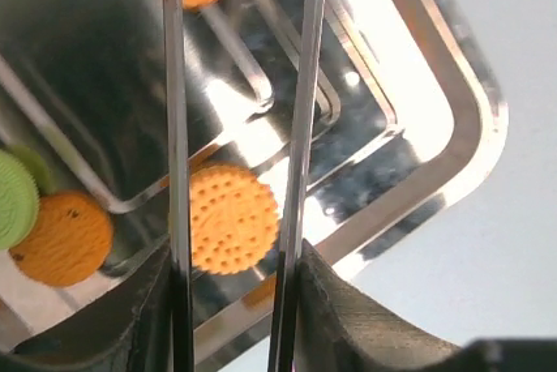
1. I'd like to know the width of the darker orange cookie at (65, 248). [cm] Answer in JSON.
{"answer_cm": 3.3}
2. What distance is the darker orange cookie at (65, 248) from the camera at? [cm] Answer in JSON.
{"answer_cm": 22.2}
